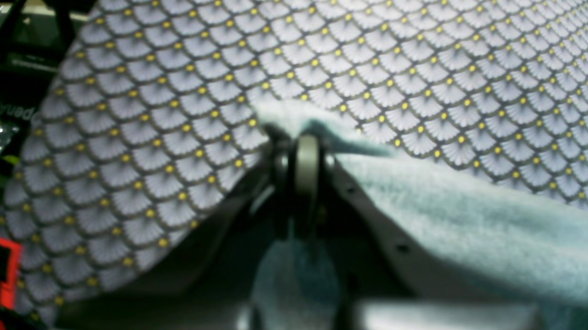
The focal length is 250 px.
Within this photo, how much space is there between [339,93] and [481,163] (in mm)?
139

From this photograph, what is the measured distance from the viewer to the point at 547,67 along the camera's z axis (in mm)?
241

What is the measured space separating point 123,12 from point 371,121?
27.2 centimetres

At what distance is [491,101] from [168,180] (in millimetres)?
298

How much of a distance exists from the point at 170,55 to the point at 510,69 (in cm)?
32.8

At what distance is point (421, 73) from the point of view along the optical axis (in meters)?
0.240

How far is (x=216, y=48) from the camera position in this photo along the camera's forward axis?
249 millimetres

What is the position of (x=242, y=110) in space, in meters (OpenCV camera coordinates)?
(-0.047, -0.050, 0.232)

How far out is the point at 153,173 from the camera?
0.214m

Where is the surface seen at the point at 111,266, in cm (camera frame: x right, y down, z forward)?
(-14.1, 7.9, 19.5)

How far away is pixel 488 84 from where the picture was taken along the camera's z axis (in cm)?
23.5

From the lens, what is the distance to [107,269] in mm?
194

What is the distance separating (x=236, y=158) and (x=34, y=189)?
0.552 feet

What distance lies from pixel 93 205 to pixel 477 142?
13.01 inches

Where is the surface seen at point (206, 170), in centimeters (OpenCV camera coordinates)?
(-7.4, 0.4, 21.6)

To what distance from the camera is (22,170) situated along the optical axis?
21.4 centimetres

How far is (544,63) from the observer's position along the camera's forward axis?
0.242 meters

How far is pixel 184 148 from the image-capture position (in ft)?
0.724
